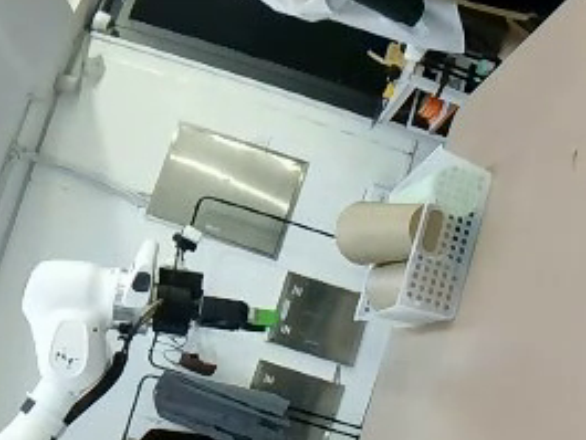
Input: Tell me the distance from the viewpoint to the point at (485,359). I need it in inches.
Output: Depth: 30.6 in.
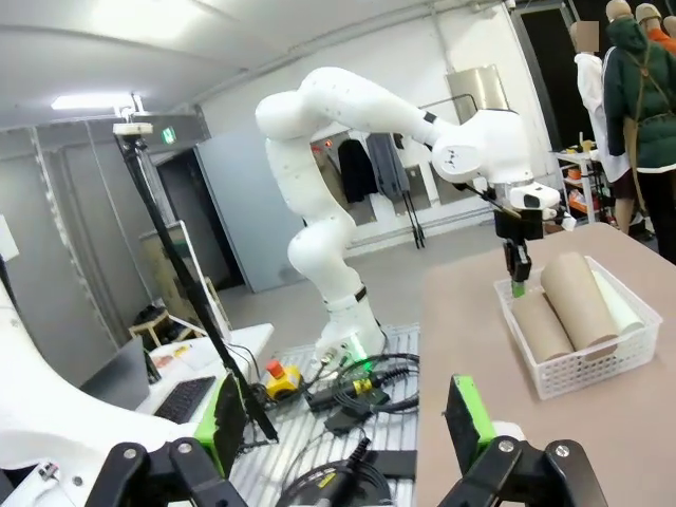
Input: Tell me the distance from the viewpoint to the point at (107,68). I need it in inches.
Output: Depth: 81.4 in.
